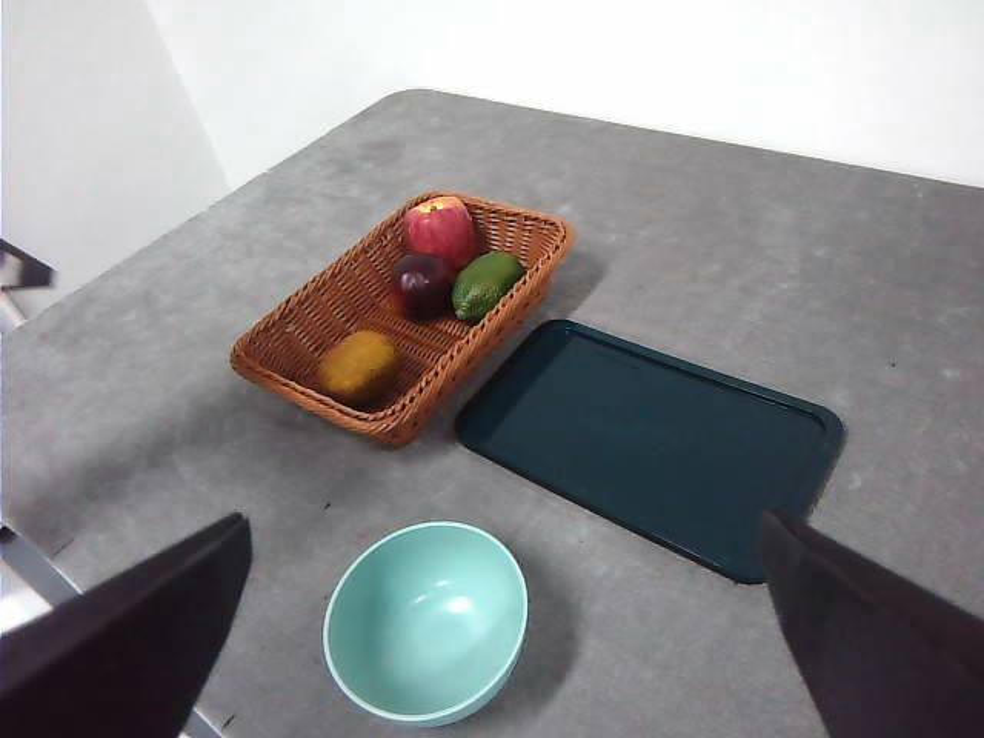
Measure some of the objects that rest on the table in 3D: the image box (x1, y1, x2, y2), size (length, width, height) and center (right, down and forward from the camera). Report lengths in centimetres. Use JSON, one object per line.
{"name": "mint green bowl", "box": [323, 521, 527, 727], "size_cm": [11.2, 11.2, 5.4], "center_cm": [-3.7, 15.8, 42.9]}

